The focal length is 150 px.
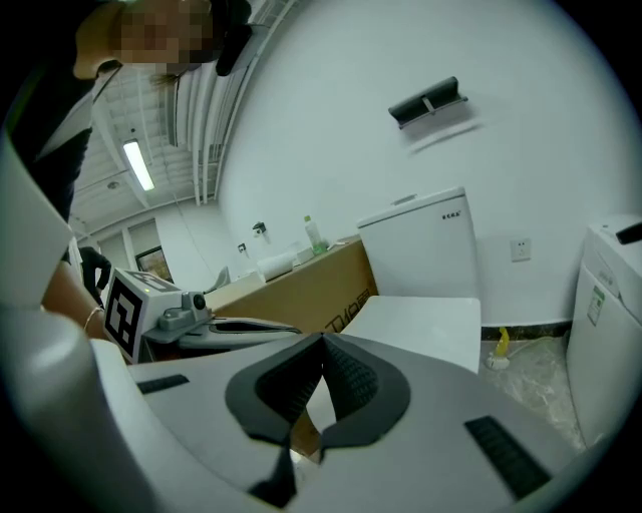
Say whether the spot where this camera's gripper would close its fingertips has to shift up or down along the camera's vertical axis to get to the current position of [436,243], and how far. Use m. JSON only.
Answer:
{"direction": "up", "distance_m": 0.088}

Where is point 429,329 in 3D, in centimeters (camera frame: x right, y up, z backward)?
(25.3, -17.2, -29.6)

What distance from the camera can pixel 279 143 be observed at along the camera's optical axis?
1.020 m

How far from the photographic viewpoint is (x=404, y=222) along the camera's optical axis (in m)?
0.407

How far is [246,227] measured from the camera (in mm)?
2159

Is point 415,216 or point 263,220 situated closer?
point 415,216

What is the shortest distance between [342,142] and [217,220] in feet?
11.912

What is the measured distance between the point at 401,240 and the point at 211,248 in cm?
384.9

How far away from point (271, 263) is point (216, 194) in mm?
3707

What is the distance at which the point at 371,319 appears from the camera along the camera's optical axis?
43.3 cm

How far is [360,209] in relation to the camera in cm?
76.8

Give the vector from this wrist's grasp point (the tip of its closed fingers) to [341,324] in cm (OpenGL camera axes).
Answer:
(6.8, -17.1, -36.9)

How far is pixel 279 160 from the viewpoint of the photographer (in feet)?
3.575

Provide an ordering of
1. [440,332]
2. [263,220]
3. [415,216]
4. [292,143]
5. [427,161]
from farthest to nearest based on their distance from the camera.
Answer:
[263,220]
[292,143]
[427,161]
[415,216]
[440,332]

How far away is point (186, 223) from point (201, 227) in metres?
0.378

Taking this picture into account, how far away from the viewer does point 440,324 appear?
289 mm

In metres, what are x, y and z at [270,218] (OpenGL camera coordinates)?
(-0.552, 0.395, -1.511)

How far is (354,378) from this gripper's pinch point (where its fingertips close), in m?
0.049

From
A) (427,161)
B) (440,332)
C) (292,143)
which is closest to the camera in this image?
(440,332)

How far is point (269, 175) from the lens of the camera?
126.3 cm

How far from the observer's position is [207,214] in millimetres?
3035

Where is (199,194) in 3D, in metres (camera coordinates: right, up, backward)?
(-2.674, 1.336, -2.596)

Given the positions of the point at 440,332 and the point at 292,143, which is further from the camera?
the point at 292,143

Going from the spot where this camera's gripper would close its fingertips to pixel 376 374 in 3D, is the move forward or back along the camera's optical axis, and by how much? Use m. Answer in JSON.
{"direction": "back", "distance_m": 0.054}

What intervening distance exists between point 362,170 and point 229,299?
2.488ft

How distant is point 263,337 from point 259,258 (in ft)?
7.372

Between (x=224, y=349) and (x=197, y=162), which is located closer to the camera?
(x=224, y=349)
